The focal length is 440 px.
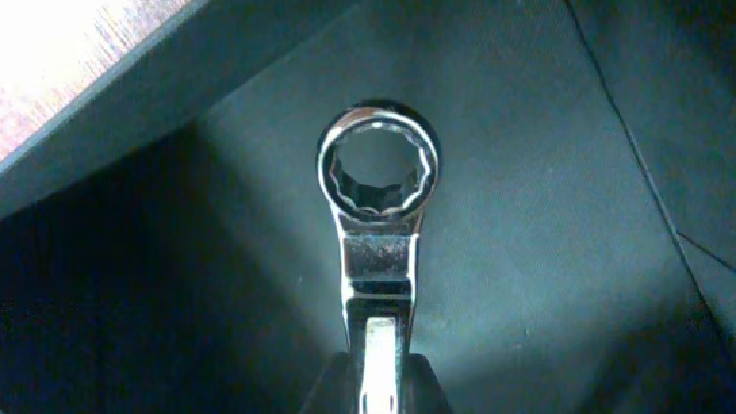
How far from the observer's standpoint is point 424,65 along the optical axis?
0.466 ft

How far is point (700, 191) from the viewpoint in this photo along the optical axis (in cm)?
11.2

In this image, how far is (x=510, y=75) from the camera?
0.139 meters

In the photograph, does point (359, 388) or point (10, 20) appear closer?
point (359, 388)

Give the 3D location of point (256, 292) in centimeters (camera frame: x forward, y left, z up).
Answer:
(18.1, 4.6, -3.5)

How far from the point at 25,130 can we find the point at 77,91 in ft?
0.102

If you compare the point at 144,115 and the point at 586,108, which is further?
the point at 586,108

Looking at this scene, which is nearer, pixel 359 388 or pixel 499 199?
pixel 359 388

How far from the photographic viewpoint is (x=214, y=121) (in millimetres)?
159

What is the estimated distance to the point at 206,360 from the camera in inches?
6.92

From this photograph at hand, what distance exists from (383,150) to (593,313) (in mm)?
99

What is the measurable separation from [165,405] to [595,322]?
0.159m

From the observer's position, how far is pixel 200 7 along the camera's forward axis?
0.234ft

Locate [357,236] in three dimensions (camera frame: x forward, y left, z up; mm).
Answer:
(77, 2, -5)

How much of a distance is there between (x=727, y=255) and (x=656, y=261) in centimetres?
3.5

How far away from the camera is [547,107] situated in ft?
0.459

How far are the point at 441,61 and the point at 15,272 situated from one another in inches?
5.65

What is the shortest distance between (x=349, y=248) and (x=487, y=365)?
4.98 inches

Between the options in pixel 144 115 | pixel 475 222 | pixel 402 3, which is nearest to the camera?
pixel 144 115

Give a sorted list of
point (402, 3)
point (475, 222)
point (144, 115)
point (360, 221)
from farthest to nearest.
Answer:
point (475, 222), point (402, 3), point (144, 115), point (360, 221)

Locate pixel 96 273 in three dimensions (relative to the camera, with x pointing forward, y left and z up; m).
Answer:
(0.153, 0.094, -0.023)

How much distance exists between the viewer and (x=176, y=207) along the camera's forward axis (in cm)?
17.2

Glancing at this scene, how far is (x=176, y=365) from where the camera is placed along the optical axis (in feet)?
0.534
